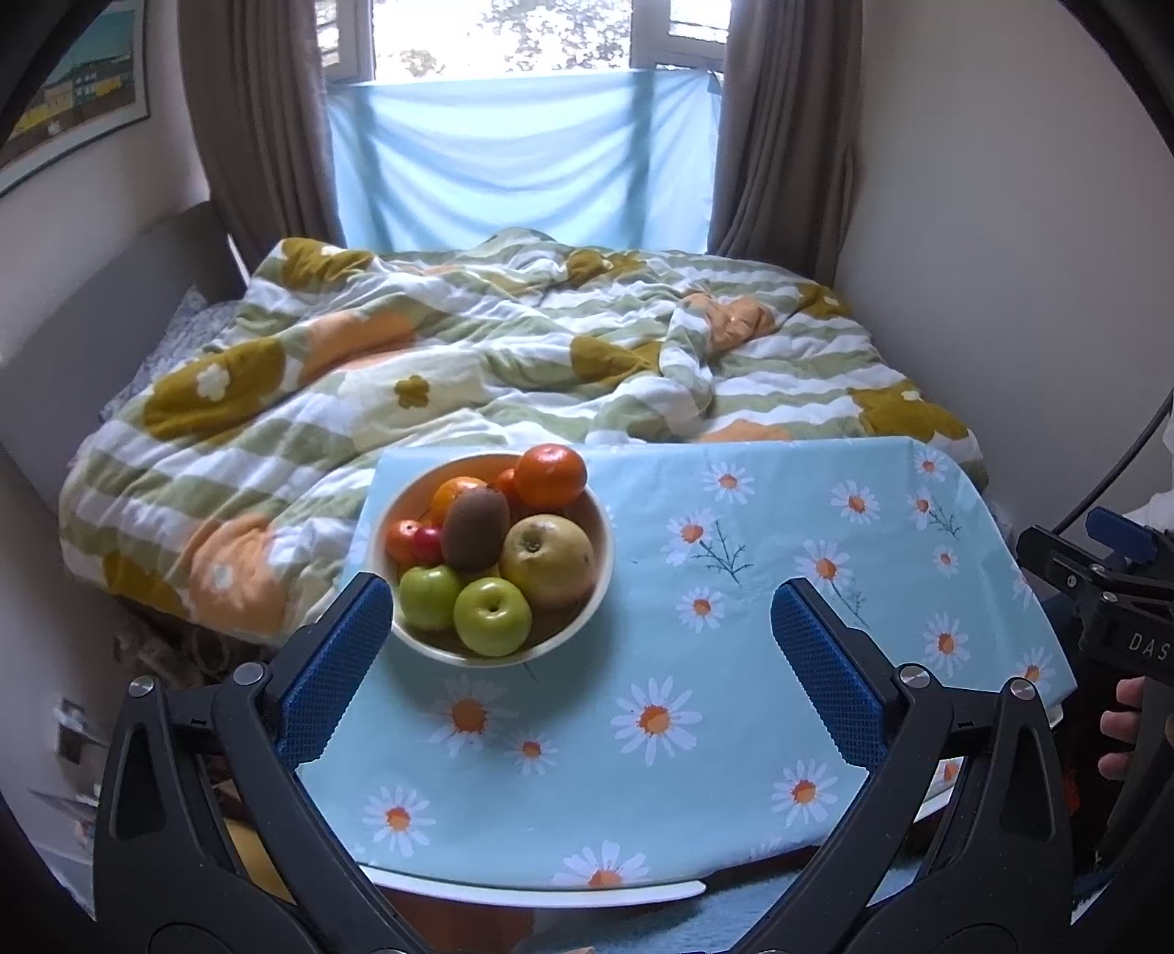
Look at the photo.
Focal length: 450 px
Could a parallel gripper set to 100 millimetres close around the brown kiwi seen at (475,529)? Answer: yep
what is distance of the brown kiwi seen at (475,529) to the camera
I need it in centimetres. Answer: The brown kiwi seen at (475,529) sits about 31.6 centimetres away.
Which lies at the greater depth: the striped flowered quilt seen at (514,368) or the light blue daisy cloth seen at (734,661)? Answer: It's the striped flowered quilt.
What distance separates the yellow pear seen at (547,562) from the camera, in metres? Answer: 0.302 metres or so.
